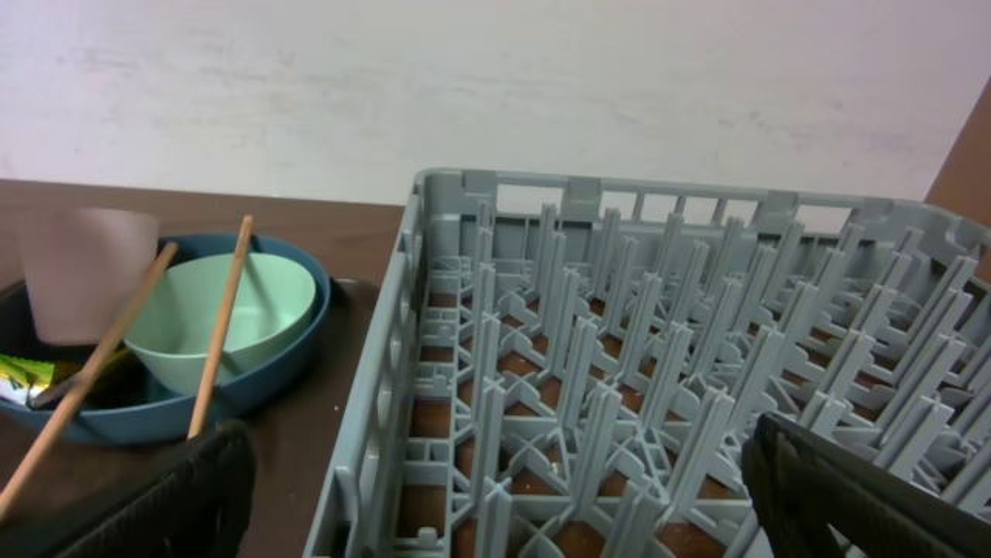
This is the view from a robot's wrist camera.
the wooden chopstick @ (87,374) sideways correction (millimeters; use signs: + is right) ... -208
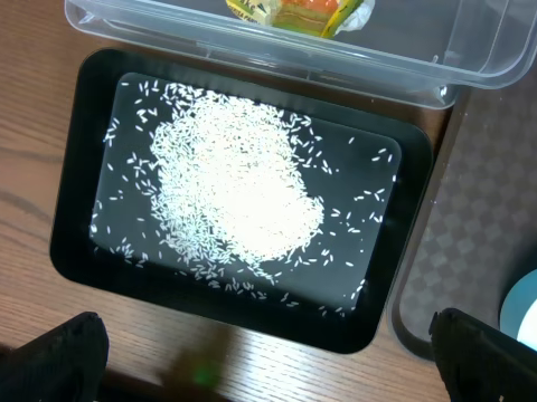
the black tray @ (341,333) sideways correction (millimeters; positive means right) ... +66
